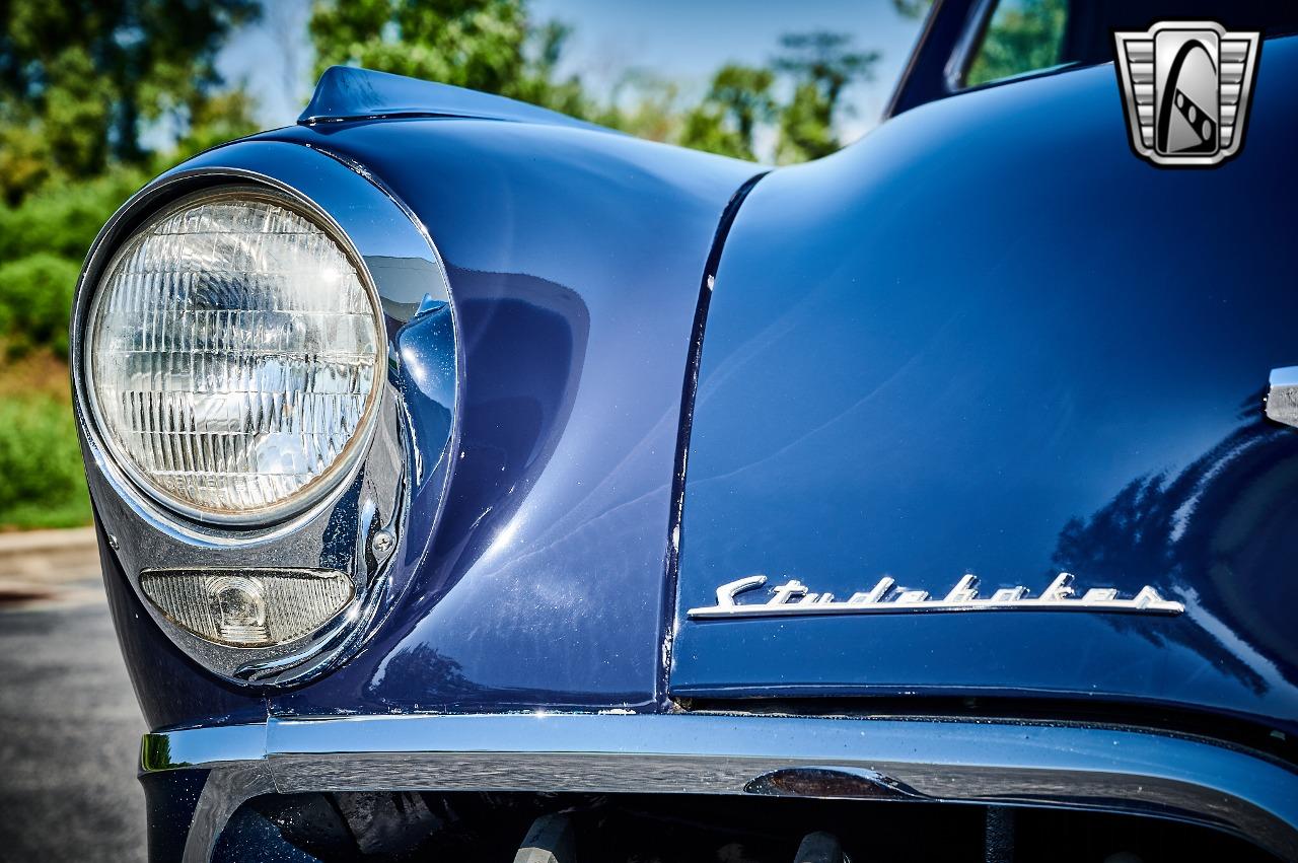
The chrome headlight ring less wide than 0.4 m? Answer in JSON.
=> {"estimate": true}
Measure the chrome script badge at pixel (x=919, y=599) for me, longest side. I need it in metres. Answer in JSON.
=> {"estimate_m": 0.245}
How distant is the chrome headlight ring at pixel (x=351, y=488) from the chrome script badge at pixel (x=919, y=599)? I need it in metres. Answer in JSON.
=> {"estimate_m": 0.303}
